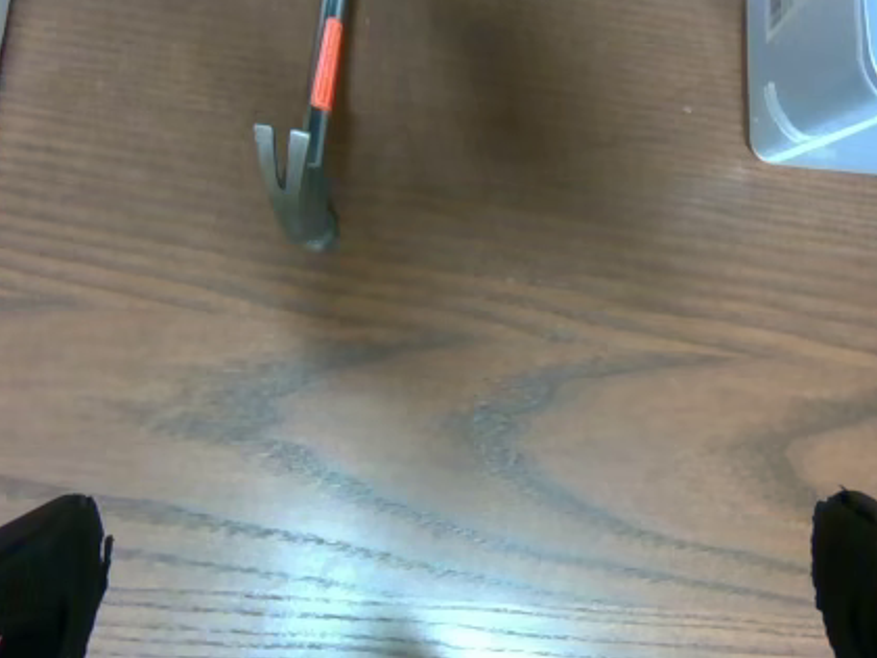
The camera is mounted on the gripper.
Can you tell me how I should move the hand, sideways, vertically and forward or back, to get to the long orange-red sticker? Answer: 2.0 inches left; 1.8 inches up; 7.2 inches forward
